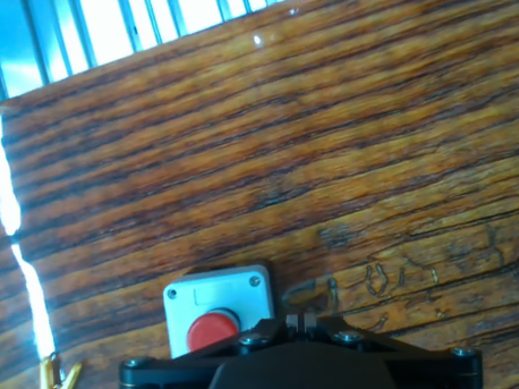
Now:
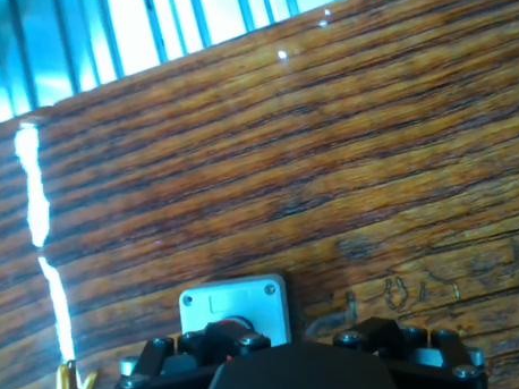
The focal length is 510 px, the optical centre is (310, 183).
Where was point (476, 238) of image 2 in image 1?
[453, 225]
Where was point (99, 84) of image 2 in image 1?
[70, 74]
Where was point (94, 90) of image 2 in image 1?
[65, 80]
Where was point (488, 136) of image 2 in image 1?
[464, 126]
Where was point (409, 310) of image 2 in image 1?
[389, 295]
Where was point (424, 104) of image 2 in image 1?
[402, 95]
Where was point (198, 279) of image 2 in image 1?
[180, 270]
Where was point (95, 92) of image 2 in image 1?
[66, 82]
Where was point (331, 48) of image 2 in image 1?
[309, 37]
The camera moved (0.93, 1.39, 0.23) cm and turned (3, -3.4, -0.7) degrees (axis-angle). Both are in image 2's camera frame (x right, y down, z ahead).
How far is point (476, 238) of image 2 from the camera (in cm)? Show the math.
In image 1: (453, 225)
Lens distortion: small
With the camera's turn undone = (453, 225) rotated by (-3, 3.4, 0.7) degrees = (486, 255)
Parallax in y = 255 - 238 = 17 px
Pixels from centre = 255 - 183 = 72 px
Depth = (focal length * move down - pixels from centre * move ahead) / parallax = (510 * 1.39 - 72 * 0.23) / 17 = (708.9 - 16.56) / 17 = 692.34 / 17 = 40.7 cm
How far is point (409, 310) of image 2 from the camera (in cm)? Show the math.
In image 1: (389, 295)
Lens distortion: small
With the camera's turn undone = (389, 295) rotated by (-3, 3.4, 0.7) degrees = (420, 326)
Parallax in y = 326 - 310 = 16 px
Pixels from centre = 326 - 183 = 143 px
Depth = (focal length * move down - pixels from centre * move ahead) / parallax = (510 * 1.39 - 143 * 0.23) / 16 = (708.9 - 32.89) / 16 = 676.01 / 16 = 42.3 cm
